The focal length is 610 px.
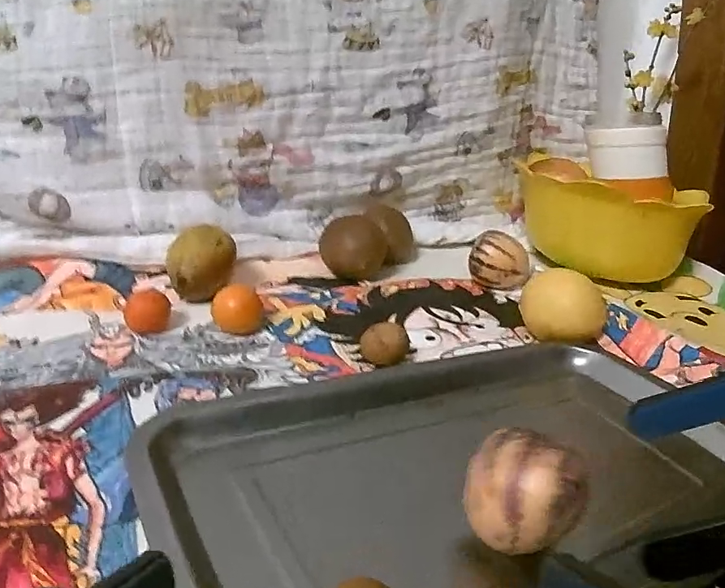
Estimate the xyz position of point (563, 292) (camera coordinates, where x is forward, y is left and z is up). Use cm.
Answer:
(40.9, -14.1, 0.5)

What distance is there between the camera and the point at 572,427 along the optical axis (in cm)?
31.8

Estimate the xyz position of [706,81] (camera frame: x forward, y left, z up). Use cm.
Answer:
(60.0, -39.9, 27.2)

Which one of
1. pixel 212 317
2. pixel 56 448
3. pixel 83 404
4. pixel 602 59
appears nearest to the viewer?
pixel 56 448

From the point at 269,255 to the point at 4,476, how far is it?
34.6 cm

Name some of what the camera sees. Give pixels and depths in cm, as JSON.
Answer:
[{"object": "pale striped fruit", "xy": [523, 490], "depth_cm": 19.4}, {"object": "yellow bowl", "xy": [608, 230], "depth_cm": 52.8}, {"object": "greenish-brown fruit", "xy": [200, 259], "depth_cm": 43.9}, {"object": "metal tray", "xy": [318, 465], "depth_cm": 27.1}, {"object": "yellow fruit", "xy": [562, 303], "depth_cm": 40.7}]

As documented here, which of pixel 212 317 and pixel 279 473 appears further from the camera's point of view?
pixel 212 317

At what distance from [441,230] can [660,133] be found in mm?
250

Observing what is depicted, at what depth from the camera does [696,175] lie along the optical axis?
0.63m

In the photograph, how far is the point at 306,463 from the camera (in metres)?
0.27

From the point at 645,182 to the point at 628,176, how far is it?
0.02 m

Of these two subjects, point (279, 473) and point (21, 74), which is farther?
point (21, 74)

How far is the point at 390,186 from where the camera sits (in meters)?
0.59

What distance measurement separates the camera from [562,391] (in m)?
0.35

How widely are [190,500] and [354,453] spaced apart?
83 millimetres

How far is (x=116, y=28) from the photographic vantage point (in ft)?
1.41

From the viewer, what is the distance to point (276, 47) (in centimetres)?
49.7

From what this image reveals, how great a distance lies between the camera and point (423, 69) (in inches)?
22.15
